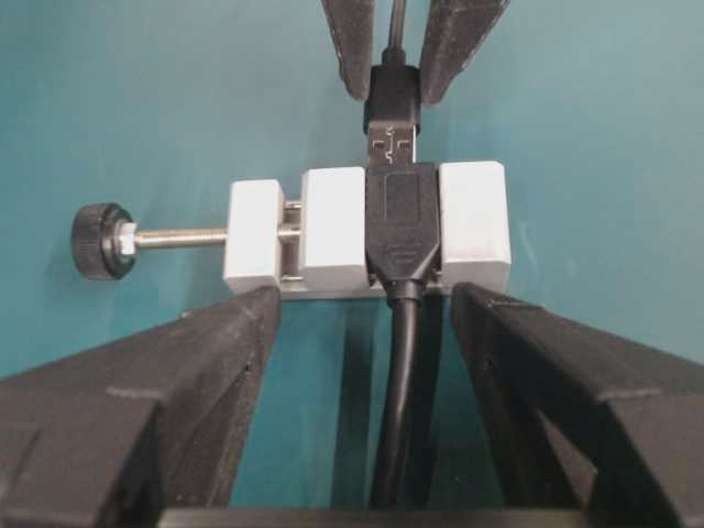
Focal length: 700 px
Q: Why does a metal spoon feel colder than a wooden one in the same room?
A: Metal conducts heat away from your hand faster than wood does.
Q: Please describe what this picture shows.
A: A black cable's connector is held between white blocks in a small screw clamp on a teal surface, while dark gripper fingers at the top hold a USB plug lined up with it.
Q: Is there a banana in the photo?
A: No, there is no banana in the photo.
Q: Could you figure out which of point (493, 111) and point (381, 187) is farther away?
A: point (493, 111)
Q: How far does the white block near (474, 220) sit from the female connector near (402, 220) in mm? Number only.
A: 15
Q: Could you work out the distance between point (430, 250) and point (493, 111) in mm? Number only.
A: 63
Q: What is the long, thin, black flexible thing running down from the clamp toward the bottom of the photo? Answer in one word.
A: Cable
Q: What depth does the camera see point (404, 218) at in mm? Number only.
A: 144
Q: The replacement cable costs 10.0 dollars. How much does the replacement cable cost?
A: 10.0 dollars
